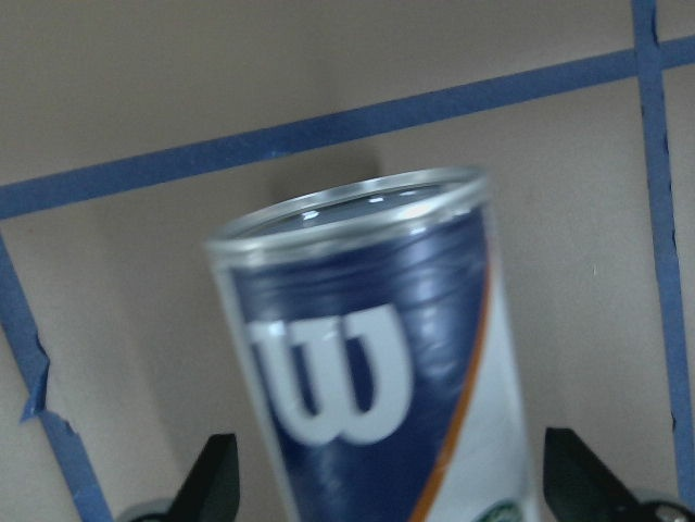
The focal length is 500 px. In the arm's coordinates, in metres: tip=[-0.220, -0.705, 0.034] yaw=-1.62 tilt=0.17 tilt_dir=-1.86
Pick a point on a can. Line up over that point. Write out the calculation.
Can: at (361, 288)
Spot straight below the gripper: (388, 446)
Error right in the image ≈ -0.013 m
Error up in the image ≈ 0.056 m
Image right, in the arm's axes = (cos(yaw), sin(yaw)) = (cos(-1.62), sin(-1.62)) = (-0.049, -0.999)
Image up, in the arm's axes = (-sin(yaw), cos(yaw)) = (0.999, -0.049)
Move = error right × image right + error up × image up = -0.013 × (-0.049, -0.999) + 0.056 × (0.999, -0.049) = (0.057, 0.010) m
New position = tip + move = (-0.220, -0.705) + (0.057, 0.010) = (-0.163, -0.695) m
Length of the move = √(0.057² + 0.010²) = 0.058 m
Lined up before moving (within 0.02 m)? 0.058 ≥ 0.02, so no
